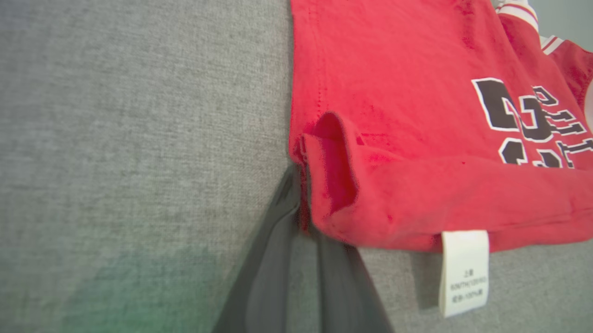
**Question:** How far away from the viewer does the spot at pixel x=132, y=56 sit in cm? Answer in JSON.
**Answer:** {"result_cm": 8.3}

**Question:** Given the spot at pixel x=248, y=122 and the spot at pixel x=296, y=42, return the one closer to the camera. Answer in JSON.
**Answer:** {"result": "spot at pixel x=248, y=122"}

**Question:** Who's farther from the camera here, the spot at pixel x=245, y=132 or the spot at pixel x=532, y=49? Answer in JSON.
**Answer:** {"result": "spot at pixel x=532, y=49"}

**Question:** Tell me how far into the scene the spot at pixel x=139, y=257 sits, measured from the camera. Measure in cm. Answer in JSON.
**Answer:** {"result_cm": 6.5}

**Question:** how far away is the spot at pixel x=139, y=115 from the camera in this shot
Measure in cm. Answer in JSON.
**Answer:** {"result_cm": 7.7}

**Question:** What is the distance between the spot at pixel x=248, y=122 and the spot at pixel x=132, y=56, measured point to point in cm? Answer in JSON.
**Answer:** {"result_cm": 4.9}

**Question:** The spot at pixel x=139, y=115 from the spot at pixel x=532, y=49, distance in cm? Answer in JSON.
**Answer:** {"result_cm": 32.4}

